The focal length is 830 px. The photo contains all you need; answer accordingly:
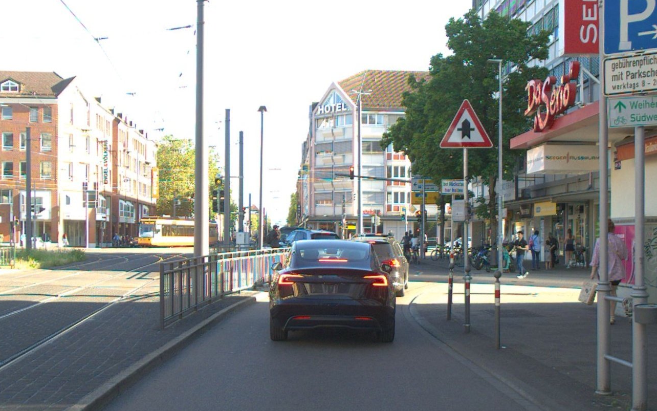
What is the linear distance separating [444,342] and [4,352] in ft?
19.8

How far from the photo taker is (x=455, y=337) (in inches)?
486

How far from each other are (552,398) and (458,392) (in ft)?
3.01

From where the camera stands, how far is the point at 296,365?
9.81m

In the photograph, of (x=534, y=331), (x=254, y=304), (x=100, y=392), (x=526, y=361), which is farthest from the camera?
(x=254, y=304)

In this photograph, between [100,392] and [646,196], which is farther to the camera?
[646,196]

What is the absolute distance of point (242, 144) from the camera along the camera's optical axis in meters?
43.0

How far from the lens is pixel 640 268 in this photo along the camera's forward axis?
14.5m

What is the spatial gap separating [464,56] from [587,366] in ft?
92.1

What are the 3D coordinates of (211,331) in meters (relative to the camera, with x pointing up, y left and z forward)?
(-1.89, 1.84, 12.91)

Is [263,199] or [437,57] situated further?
[437,57]

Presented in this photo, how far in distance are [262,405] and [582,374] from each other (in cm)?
367

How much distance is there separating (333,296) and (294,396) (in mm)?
3375

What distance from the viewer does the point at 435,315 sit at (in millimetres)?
15650

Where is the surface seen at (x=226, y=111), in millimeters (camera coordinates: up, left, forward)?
(3811, 4346, 35218)

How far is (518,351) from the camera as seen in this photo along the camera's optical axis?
35.4 feet

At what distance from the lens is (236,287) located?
1894 cm

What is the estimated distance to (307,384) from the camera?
28.0 ft

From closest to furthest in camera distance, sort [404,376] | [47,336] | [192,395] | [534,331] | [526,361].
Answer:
[192,395], [404,376], [526,361], [47,336], [534,331]

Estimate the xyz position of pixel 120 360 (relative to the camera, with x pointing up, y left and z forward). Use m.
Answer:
(-1.66, 2.34, 9.20)

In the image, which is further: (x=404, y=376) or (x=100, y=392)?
(x=404, y=376)

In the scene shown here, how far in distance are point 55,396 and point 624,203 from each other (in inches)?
495

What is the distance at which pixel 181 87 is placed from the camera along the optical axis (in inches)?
1031
